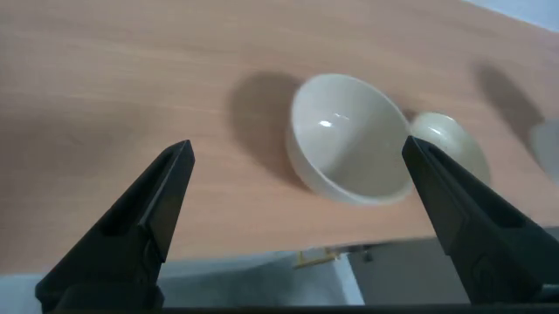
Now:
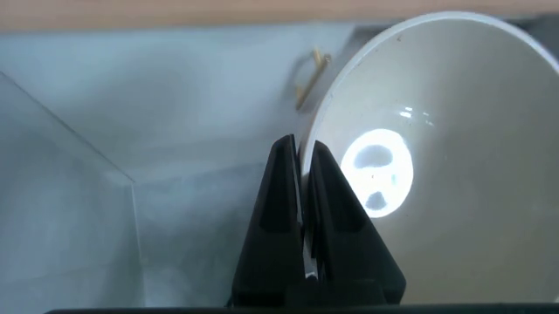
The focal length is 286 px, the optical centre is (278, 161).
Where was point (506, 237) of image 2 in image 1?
out of view
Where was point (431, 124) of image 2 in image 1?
out of view
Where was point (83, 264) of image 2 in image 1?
out of view
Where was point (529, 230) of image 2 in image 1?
out of view
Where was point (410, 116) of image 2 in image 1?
out of view
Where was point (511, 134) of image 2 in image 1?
out of view
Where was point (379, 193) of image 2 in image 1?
out of view
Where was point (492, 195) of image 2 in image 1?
out of view
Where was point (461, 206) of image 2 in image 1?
out of view
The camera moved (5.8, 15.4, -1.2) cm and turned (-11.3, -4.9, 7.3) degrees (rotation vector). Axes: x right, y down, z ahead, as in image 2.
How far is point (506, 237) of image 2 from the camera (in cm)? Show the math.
Match in image 1: out of view, so can't triangulate
Estimated depth ≈ 13.4 cm
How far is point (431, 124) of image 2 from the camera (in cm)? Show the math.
Match in image 1: out of view, so can't triangulate
Estimated depth ≈ 15.3 cm
